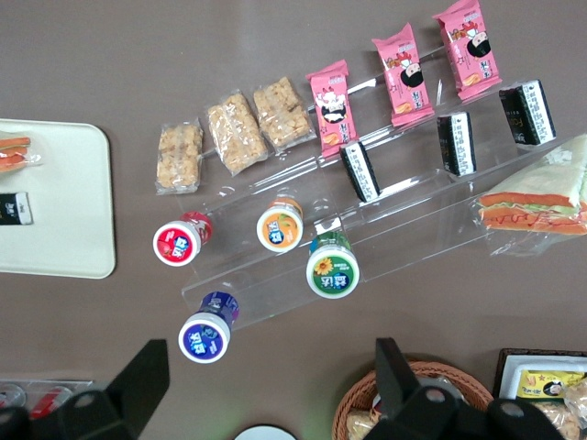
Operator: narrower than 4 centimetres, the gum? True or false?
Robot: False.
